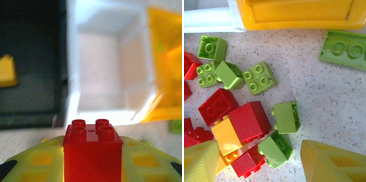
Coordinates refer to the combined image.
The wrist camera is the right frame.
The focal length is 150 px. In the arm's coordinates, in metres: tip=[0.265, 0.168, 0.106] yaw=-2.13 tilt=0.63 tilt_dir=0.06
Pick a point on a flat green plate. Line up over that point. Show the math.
Flat green plate: at (349, 51)
Where the gripper would land: (283, 128)
Error right in the picture ≈ 0.064 m
Error up in the picture ≈ 0.078 m
Picture right, in the arm's axes = (cos(yaw), sin(yaw)) = (cos(-2.13), sin(-2.13)) = (-0.531, -0.848)
Picture up, in the arm's axes = (-sin(yaw), cos(yaw)) = (0.848, -0.531)
Move = error right × picture right + error up × picture up = 0.064 × (-0.531, -0.848) + 0.078 × (0.848, -0.531) = (0.032, -0.096) m
New position = tip + move = (0.265, 0.168) + (0.032, -0.096) = (0.297, 0.072) m
Length of the move = √(0.032² + (-0.096)²) = 0.101 m
Already lined up (within 0.02 m)? 0.101 ≥ 0.02, so no
